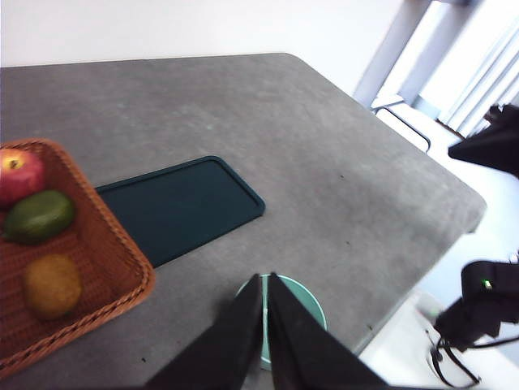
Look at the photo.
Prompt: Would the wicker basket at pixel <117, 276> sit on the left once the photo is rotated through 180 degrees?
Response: No.

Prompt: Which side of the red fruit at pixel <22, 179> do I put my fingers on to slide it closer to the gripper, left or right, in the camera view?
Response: Left.

